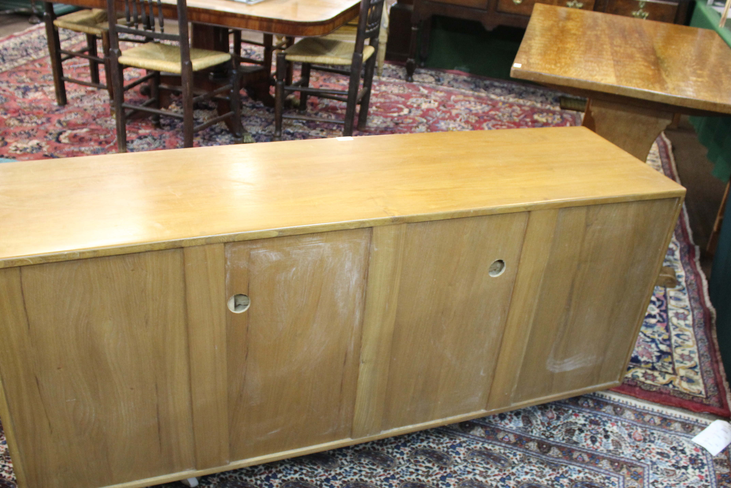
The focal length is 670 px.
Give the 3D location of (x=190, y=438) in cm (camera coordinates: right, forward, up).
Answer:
(-39, 147, -43)

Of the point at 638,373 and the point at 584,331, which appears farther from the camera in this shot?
the point at 638,373

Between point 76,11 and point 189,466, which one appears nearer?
point 189,466

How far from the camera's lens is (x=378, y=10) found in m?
3.47

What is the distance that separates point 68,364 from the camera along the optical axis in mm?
1276

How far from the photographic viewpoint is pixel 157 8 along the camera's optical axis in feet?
9.89

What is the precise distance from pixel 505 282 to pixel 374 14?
2273 millimetres

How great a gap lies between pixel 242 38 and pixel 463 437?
4337 mm

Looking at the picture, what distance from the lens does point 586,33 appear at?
289cm

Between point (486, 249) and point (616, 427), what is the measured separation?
0.77m

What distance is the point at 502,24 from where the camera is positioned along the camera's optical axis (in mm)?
4450

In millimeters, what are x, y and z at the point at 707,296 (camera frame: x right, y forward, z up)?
(1287, 2531, -198)

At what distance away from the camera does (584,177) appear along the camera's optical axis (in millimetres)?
1684

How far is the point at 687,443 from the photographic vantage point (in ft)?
6.14

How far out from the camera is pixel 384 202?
1.46m

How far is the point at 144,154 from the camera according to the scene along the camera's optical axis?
5.27 feet

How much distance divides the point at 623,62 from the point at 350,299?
1603mm

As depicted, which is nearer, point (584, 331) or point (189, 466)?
point (189, 466)

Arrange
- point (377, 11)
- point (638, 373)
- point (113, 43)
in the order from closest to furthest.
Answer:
point (638, 373) → point (113, 43) → point (377, 11)

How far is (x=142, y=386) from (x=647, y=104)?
1808 mm

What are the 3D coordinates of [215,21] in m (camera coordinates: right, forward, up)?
(-0.66, 2.96, 0.98)

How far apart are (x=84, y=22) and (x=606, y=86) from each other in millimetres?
2690

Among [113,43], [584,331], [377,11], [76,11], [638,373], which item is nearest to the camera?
[584,331]
